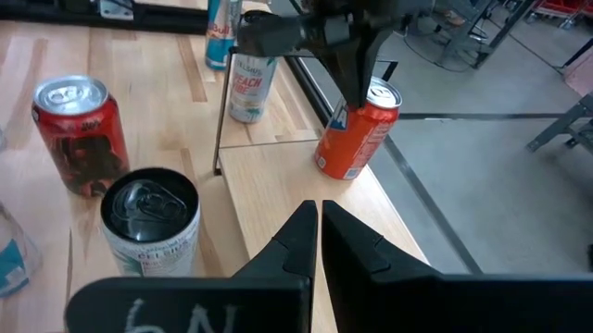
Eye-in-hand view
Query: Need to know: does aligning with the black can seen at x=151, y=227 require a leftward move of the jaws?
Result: Yes.
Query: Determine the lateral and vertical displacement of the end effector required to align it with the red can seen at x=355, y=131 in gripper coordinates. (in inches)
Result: Right: 2.1 in, down: 1.0 in.
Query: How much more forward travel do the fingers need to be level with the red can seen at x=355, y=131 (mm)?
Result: Roughly 224 mm.
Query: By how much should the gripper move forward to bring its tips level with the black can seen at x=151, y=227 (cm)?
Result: Roughly 5.5 cm.
